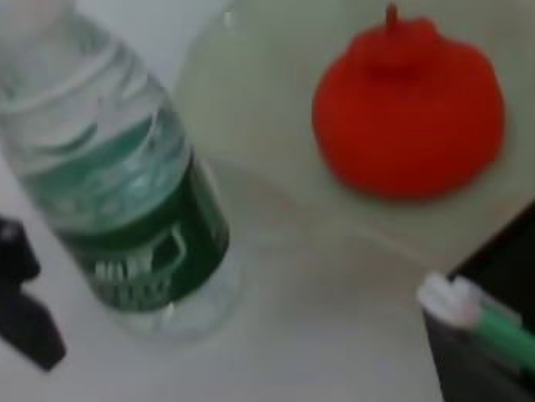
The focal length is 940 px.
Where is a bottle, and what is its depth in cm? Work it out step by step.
Location: (103, 173)
Edge pixels: (24, 187), (166, 94)
Apparent span = √((166 − 24)² + (187 − 94)²) = 170 px
Real span ≈ 5.7 cm
Depth = focal length × real span ÷ apparent span = 940 × 5.7 ÷ 170 = 31.5 cm
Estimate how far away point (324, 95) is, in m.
0.420
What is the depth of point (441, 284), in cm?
25.1
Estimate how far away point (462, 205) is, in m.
0.416
